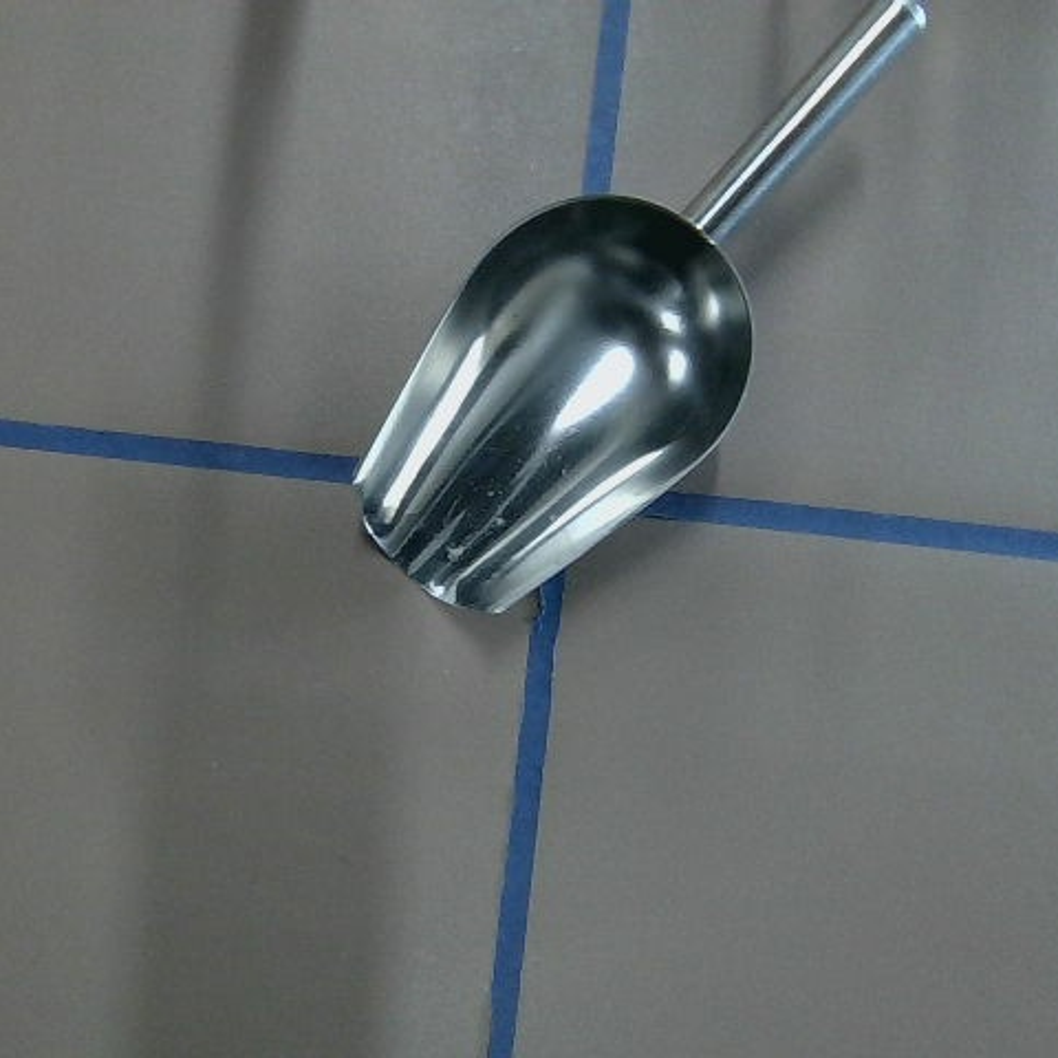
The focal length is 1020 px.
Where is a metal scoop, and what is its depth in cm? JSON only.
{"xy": [580, 375], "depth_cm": 34.1}
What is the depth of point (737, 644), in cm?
35.7
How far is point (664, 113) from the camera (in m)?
0.371
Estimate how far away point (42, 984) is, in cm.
36.4
